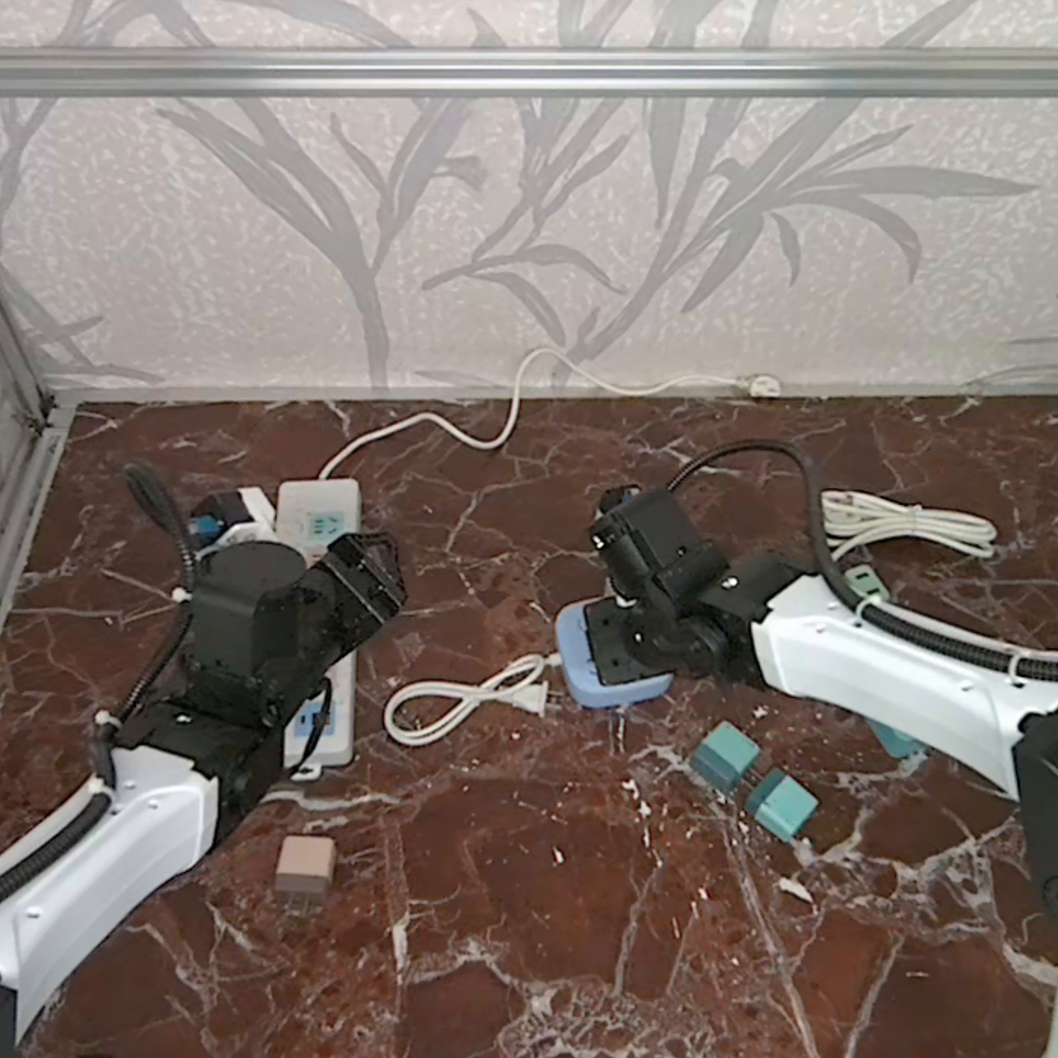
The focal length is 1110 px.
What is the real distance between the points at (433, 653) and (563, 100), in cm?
52.4
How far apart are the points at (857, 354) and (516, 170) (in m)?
0.459
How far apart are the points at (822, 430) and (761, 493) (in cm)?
12.6
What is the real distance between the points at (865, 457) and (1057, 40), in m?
0.436
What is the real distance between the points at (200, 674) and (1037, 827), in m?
0.460
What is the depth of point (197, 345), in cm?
123.7
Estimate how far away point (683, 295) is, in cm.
120.3
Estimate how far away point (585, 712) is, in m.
0.996
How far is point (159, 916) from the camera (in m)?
0.885
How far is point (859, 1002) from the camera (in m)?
0.842
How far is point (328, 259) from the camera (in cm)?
115.4
